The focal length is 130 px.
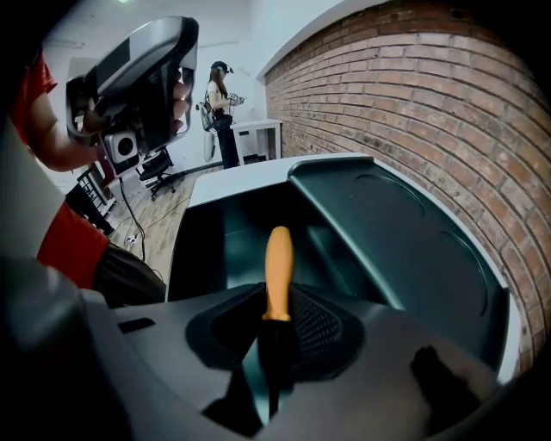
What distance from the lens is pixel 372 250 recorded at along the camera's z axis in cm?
7.0

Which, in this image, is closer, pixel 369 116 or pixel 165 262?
pixel 369 116

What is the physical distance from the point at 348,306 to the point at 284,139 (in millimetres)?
1753

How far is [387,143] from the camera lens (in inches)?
15.71

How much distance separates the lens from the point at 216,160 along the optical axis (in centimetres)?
212.7

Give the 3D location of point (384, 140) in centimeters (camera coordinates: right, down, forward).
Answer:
(45.7, -34.1, 41.0)

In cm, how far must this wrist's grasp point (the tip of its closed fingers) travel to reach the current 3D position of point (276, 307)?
2.3

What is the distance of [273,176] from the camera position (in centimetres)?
29.2

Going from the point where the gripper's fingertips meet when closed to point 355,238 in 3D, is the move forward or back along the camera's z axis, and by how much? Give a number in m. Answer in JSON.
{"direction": "back", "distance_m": 0.030}

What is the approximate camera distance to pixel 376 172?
14.1cm

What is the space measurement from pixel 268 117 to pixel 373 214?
240.7cm

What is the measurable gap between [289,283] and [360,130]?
760mm

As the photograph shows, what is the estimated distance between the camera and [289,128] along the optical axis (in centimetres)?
123.9

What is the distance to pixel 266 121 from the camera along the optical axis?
1408mm

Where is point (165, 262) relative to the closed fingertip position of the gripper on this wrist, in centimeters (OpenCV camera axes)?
(-95.3, 30.7, 78.0)

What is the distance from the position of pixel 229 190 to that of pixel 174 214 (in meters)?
1.560

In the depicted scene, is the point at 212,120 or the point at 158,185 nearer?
the point at 212,120

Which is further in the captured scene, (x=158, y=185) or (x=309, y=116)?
(x=158, y=185)

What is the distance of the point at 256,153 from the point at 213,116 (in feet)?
4.007

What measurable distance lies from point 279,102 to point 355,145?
130.4 cm

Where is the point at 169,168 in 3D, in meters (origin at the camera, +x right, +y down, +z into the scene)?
(-2.002, -0.964, 1.900)

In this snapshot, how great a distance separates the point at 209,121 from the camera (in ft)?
4.014

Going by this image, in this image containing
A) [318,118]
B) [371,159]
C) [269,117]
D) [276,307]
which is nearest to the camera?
[276,307]

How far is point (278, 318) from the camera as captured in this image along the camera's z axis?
87 millimetres

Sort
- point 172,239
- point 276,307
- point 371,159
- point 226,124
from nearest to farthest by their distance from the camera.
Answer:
point 276,307, point 371,159, point 172,239, point 226,124

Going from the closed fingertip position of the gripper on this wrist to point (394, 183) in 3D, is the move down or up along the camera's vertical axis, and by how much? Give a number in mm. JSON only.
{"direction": "up", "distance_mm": 98}

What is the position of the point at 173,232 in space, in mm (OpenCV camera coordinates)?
(-1069, 129, 1126)
